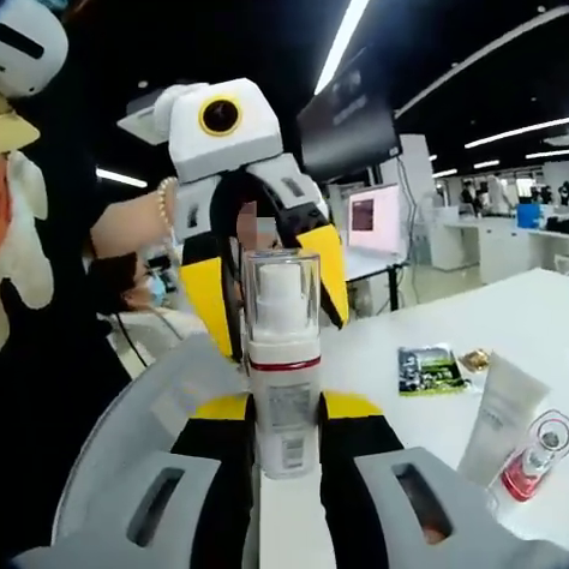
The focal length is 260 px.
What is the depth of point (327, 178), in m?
0.92
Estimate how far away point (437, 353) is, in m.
0.44
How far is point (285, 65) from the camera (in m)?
1.91
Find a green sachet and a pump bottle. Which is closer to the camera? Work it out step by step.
Green sachet: pixel (426, 367), depth ≈ 40.6 cm
Pump bottle: pixel (285, 359), depth ≈ 9.0 cm
Depths: 9.0 < 40.6
Closer: pump bottle
